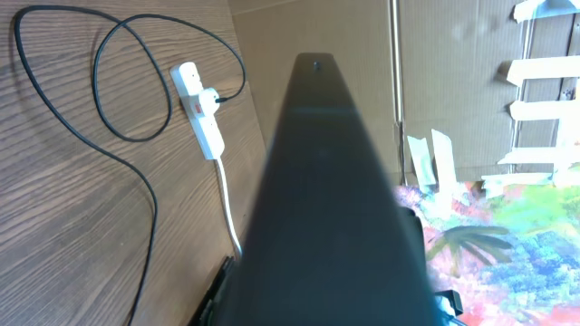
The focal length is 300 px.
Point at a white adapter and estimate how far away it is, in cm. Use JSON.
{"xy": [198, 99], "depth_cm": 57.5}
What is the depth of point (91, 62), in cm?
40.2
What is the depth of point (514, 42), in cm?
73.3
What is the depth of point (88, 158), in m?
0.386
